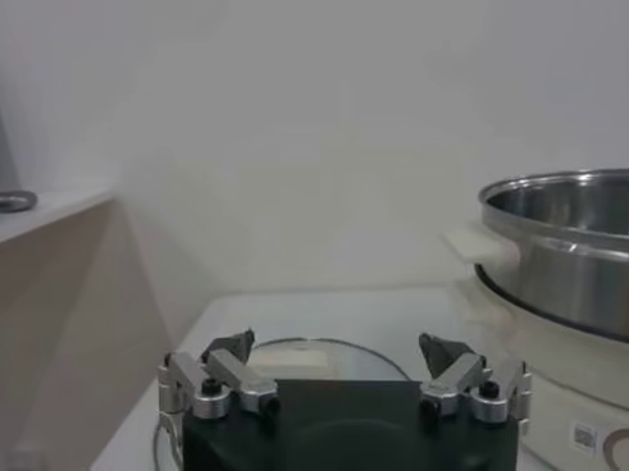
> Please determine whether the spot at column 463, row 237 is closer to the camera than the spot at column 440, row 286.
Yes
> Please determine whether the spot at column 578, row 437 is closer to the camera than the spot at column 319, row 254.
Yes
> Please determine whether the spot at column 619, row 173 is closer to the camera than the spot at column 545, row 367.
No
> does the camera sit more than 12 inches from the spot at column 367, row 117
Yes
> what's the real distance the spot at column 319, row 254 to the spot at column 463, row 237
About 15.3 inches
